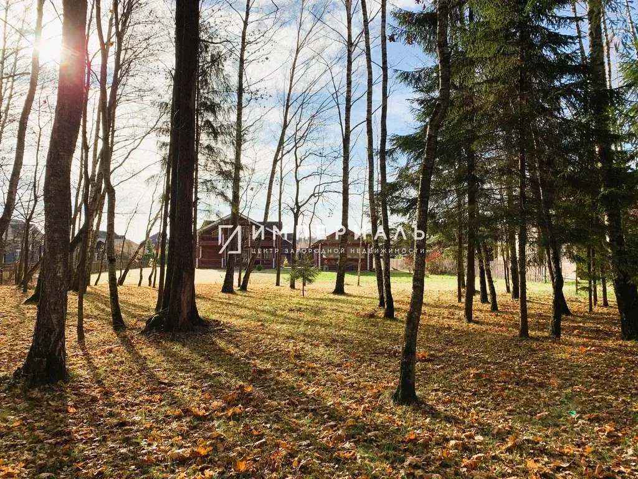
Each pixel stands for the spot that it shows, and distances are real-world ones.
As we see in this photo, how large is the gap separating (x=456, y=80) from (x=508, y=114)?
2138 mm

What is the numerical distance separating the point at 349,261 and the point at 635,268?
33082 millimetres

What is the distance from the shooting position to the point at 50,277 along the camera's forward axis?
14.7ft

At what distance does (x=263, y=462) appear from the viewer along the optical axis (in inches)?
117

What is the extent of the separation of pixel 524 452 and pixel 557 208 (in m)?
6.26

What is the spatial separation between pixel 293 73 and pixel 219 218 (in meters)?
8.33

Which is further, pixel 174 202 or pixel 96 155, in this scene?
pixel 96 155

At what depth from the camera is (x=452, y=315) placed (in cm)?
1058

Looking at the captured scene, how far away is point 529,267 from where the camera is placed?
10.3m

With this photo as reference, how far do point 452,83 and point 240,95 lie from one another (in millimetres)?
8905

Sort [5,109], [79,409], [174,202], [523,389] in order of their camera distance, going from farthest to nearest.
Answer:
[5,109] → [174,202] → [523,389] → [79,409]

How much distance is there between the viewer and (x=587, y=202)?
747cm

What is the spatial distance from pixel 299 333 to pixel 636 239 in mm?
7219

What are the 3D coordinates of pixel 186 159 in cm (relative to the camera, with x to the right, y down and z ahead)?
(-287, -172, 779)

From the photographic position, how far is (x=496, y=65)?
7434mm

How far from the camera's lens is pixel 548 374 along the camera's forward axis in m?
5.18

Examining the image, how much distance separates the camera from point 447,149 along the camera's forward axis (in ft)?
26.2

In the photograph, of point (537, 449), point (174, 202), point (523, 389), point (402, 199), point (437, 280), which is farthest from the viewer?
point (437, 280)

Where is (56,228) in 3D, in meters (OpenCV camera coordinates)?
(-3.28, -0.14, 4.49)

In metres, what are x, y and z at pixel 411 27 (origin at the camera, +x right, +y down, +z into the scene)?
(2.41, -5.52, 9.34)

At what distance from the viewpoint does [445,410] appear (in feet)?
13.1

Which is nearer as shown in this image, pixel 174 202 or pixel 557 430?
pixel 557 430

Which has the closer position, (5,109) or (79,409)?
(79,409)
